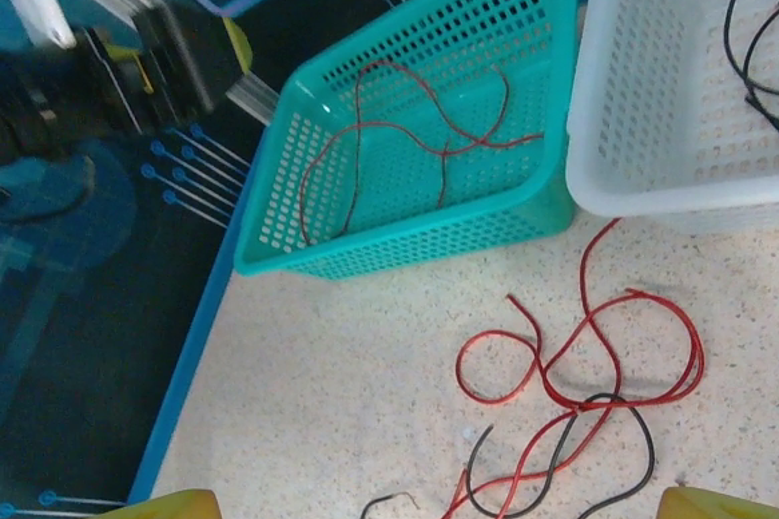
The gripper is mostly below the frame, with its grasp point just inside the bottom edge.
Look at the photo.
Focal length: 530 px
The axial distance from the jaws to the teal basket at <505, 197> is 10.4 inches.
Measured sideways from the fingers, the position of the teal basket at <505, 197> is 1.8 inches to the right.
The forward distance from the fingertips along the tool axis to the white basket at <672, 149> is 12.5 inches.
